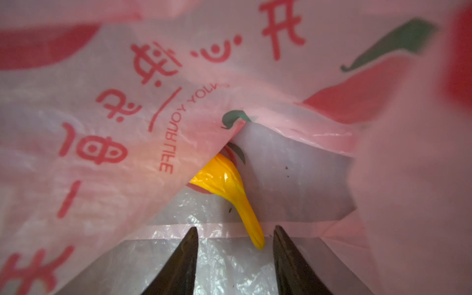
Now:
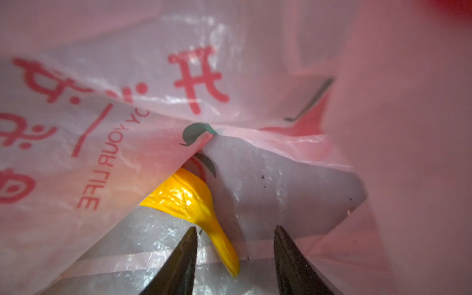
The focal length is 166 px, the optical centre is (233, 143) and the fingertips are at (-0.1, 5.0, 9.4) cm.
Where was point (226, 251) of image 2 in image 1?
[254, 226]
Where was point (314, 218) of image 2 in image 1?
[329, 206]
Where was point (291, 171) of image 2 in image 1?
[312, 165]
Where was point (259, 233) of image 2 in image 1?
[281, 215]
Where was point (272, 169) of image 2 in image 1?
[295, 161]
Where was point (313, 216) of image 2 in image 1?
[328, 204]
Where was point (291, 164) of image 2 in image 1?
[312, 159]
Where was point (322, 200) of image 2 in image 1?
[337, 191]
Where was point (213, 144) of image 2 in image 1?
[243, 133]
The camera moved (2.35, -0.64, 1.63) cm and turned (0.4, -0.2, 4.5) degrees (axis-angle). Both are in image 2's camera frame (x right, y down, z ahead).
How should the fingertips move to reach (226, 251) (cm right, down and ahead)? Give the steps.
Match in image 1: (254, 226)
Lens distortion: small
Corrected for the turn = (254, 226) rotated by (-0.4, 0.2, -4.5) degrees = (261, 226)
Disparity in x = 261 - 226 = 35 px
Pixels from centre = 261 - 233 = 28 px
Depth = (focal length * move right - pixels from centre * move ahead) / disparity = (166 * 2.35 - 28 * 1.63) / 35 = (390.1 - 45.64) / 35 = 344.46 / 35 = 9.8 cm
Right of the camera: about -0.4 cm
Down from the camera: about 6.0 cm
Offset = (right, down, depth) - fingertips = (-0.4, 6.0, 9.8) - (-0.1, 5.0, 9.4) = (-0.3, 1.0, 0.4) cm
Is that point where the fingertips would close? maybe
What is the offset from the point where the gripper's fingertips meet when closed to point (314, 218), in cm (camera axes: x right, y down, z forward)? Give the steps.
Match in image 1: (329, 206)
Lens distortion: small
Corrected for the turn = (329, 206) rotated by (-0.4, 0.2, -4.5) degrees = (335, 200)
Disparity in x = 335 - 314 = 21 px
Pixels from centre = 335 - 233 = 102 px
Depth = (focal length * move right - pixels from centre * move ahead) / disparity = (166 * 2.35 - 102 * 1.63) / 21 = (390.1 - 166.26) / 21 = 223.84 / 21 = 10.7 cm
Right of the camera: about 5.3 cm
Down from the camera: about 4.5 cm
Offset = (right, down, depth) - fingertips = (5.3, 4.5, 10.7) - (-0.1, 5.0, 9.4) = (5.4, -0.5, 1.3) cm
Is that point where the fingertips would close? no
